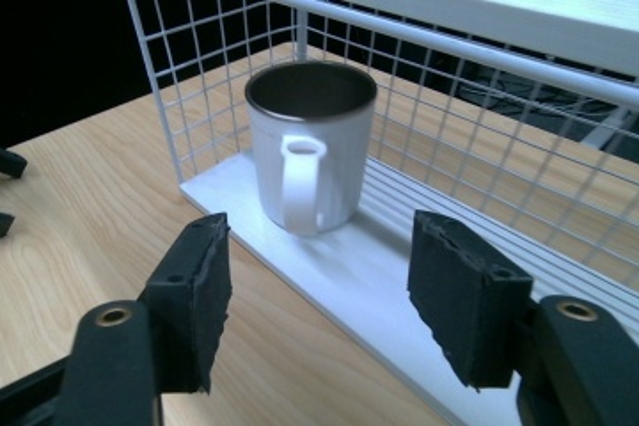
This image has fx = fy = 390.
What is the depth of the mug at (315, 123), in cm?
29.5
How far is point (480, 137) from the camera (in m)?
0.420
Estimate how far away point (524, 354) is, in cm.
6.9
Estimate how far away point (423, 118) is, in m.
0.453
